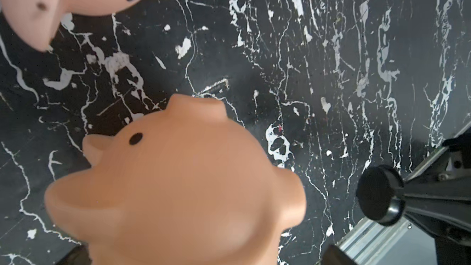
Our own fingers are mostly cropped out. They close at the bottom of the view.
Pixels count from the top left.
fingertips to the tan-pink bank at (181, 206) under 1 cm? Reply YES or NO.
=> NO
